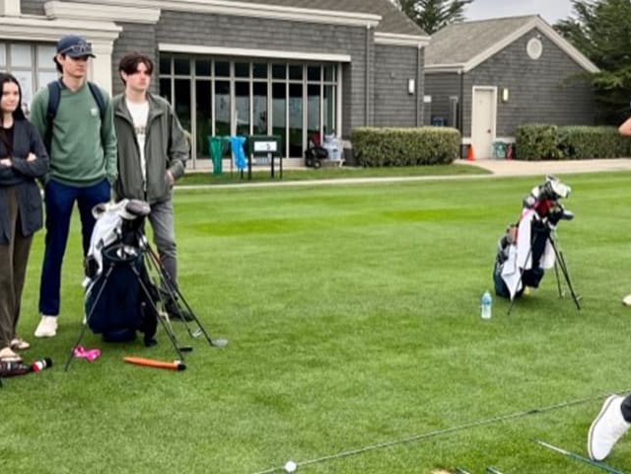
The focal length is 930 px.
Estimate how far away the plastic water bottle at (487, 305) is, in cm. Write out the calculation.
Opposite edges: (487, 291), (485, 319)
True size: about 21.5 cm
Size in pixels = sqrt((487 - 485)^2 + (319 - 291)^2) = 28 px
Depth = focal length * true size / size in pixels = 930 * 21.5 / 28 = 714.1 cm
